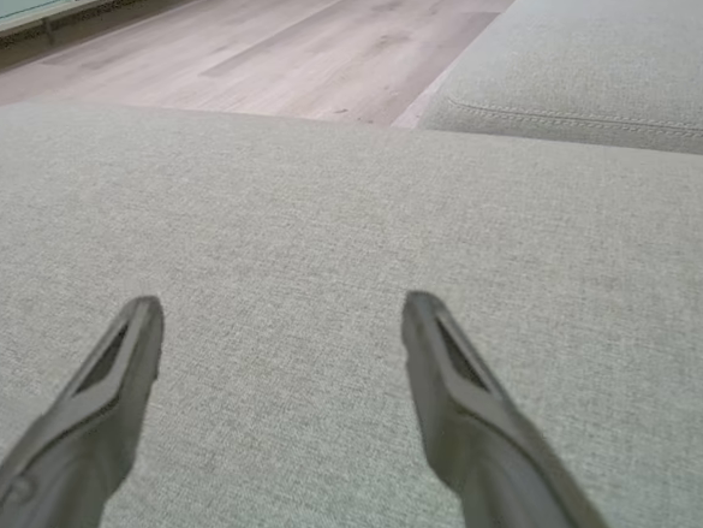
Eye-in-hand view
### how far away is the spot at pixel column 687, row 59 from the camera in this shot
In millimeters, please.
562 millimeters from the camera.

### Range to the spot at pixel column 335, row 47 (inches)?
77.5 inches, roughly.

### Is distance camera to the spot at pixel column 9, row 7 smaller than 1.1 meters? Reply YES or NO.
NO

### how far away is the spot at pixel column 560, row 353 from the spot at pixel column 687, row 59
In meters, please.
0.463 meters

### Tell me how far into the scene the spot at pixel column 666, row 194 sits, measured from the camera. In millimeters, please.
317 millimeters, roughly.

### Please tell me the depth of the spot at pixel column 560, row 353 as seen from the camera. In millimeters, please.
Roughly 217 millimeters.

